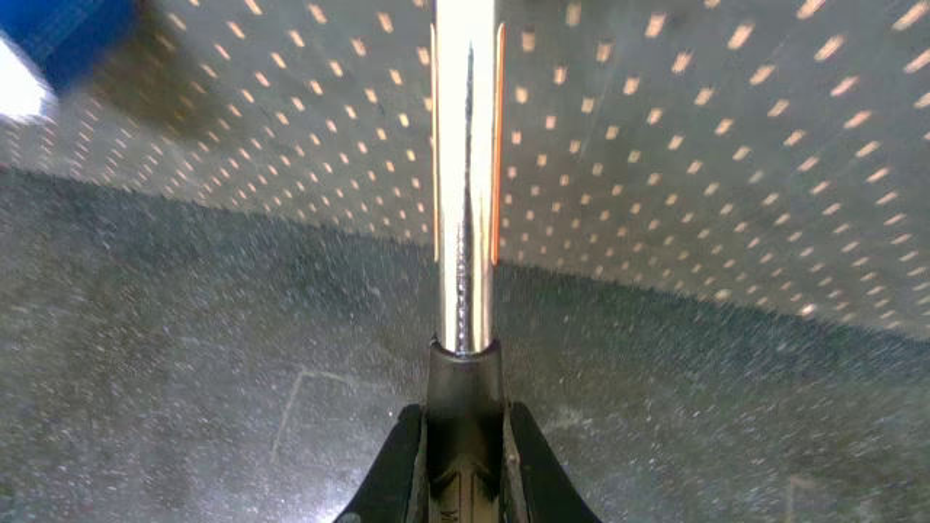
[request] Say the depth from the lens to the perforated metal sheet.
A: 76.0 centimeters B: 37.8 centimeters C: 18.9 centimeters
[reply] C
